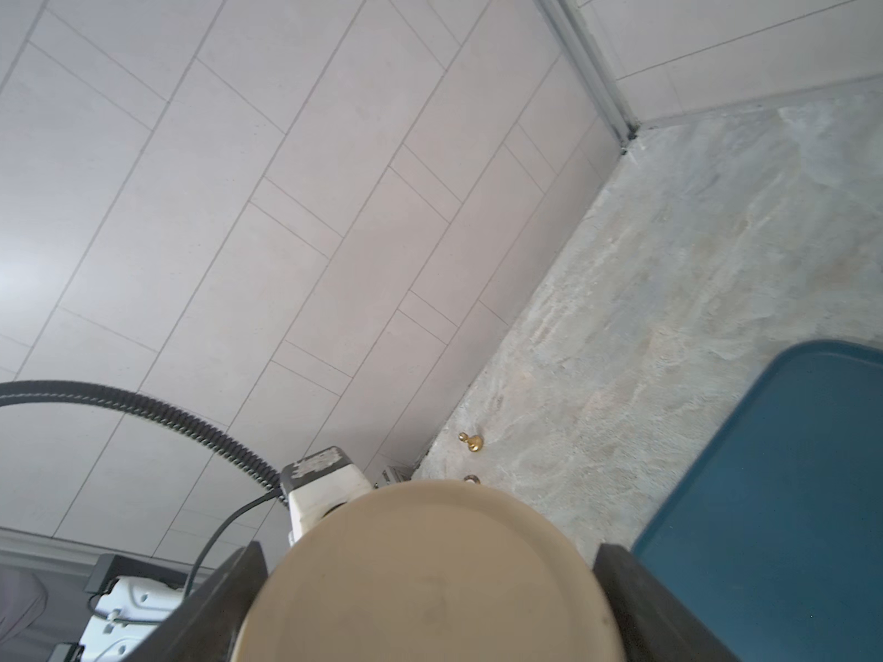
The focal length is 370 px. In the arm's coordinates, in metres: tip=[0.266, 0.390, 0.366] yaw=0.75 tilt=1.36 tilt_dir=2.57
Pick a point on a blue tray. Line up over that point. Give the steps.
Blue tray: at (809, 534)
Where the gripper would land: (429, 563)
Error right in the image ~ 0.058 m
Error up in the image ~ 0.080 m
Image right, in the arm's axes = (cos(yaw), sin(yaw)) = (cos(0.75), sin(0.75)) = (0.732, 0.682)
Image up, in the arm's axes = (-sin(yaw), cos(yaw)) = (-0.682, 0.732)
Move = error right * image right + error up * image up = 0.058 * (0.732, 0.682) + 0.080 * (-0.682, 0.732) = (-0.012, 0.098) m
Target = tip + move = (0.266, 0.390) + (-0.012, 0.098) = (0.254, 0.488) m
Distance to move = sqrt((-0.012)**2 + 0.098**2) = 0.099 m
Lined up to begin with (within 0.02 m)? 0.099 >= 0.02, so no
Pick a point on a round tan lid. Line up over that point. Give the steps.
Round tan lid: at (489, 603)
Where the gripper would land: (429, 563)
Error right in the image ~ 0.022 m
Error up in the image ~ -0.012 m
Image right, in the arm's axes = (cos(yaw), sin(yaw)) = (cos(0.75), sin(0.75)) = (0.732, 0.682)
Image up, in the arm's axes = (-sin(yaw), cos(yaw)) = (-0.682, 0.732)
Move = error right * image right + error up * image up = 0.022 * (0.732, 0.682) + (-0.012) * (-0.682, 0.732) = (0.024, 0.006) m
Target = tip + move = (0.266, 0.390) + (0.024, 0.006) = (0.290, 0.396) m
Distance to move = sqrt(0.024**2 + 0.006**2) = 0.025 m
Lined up to begin with (within 0.02 m)? 0.025 >= 0.02, so no
